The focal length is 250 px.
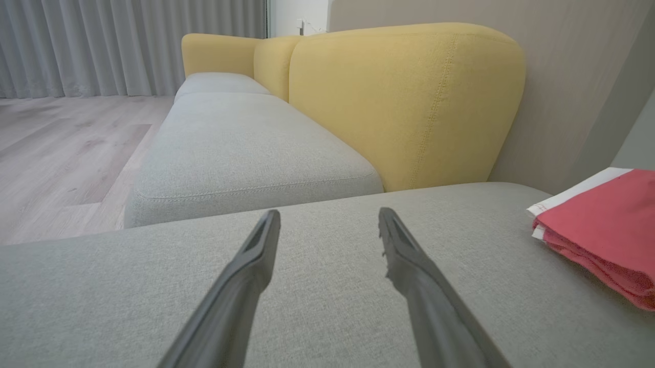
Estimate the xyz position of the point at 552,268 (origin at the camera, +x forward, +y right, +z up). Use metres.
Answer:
(0.286, 0.267, -0.088)

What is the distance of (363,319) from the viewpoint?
20.8cm

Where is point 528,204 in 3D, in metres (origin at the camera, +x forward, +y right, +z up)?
(0.450, 0.369, -0.018)

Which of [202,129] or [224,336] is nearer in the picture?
[224,336]

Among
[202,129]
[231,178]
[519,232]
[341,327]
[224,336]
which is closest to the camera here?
[224,336]

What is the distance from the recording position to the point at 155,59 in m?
2.837

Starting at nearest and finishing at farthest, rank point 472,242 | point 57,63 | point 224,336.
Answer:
point 224,336
point 472,242
point 57,63

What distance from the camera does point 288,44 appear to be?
1.431 metres

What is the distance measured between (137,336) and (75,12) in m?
3.854

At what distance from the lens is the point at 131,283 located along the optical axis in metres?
0.224

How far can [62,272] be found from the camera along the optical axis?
0.231m

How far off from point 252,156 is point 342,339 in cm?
46.1

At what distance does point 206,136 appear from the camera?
64.2cm

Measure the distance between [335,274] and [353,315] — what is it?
47 mm

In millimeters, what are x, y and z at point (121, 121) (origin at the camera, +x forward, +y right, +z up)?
(1928, -1643, 580)

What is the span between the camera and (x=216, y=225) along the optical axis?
0.329 meters

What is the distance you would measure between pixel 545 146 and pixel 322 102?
74.7 centimetres

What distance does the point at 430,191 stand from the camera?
0.475 metres

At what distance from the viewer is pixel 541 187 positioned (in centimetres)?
62.1

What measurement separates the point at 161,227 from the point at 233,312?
0.319 metres

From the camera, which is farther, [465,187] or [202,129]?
[202,129]

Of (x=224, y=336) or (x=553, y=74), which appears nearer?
(x=224, y=336)

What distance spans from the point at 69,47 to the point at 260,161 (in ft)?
11.702
